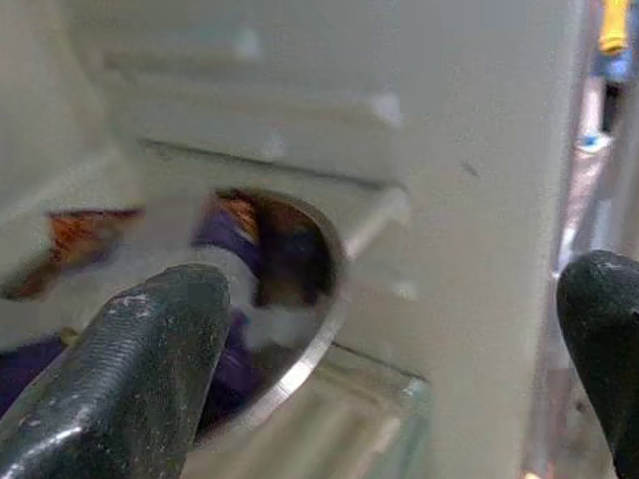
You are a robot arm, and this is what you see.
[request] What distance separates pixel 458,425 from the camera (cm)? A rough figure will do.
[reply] 40 centimetres.
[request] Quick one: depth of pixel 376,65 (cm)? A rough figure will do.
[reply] 25 centimetres.
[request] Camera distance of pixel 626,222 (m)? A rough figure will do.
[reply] 0.23 metres.
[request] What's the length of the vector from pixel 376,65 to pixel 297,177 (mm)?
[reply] 96 millimetres.
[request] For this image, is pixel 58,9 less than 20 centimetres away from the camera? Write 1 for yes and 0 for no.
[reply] 0
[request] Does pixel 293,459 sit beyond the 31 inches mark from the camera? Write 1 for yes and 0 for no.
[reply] 0
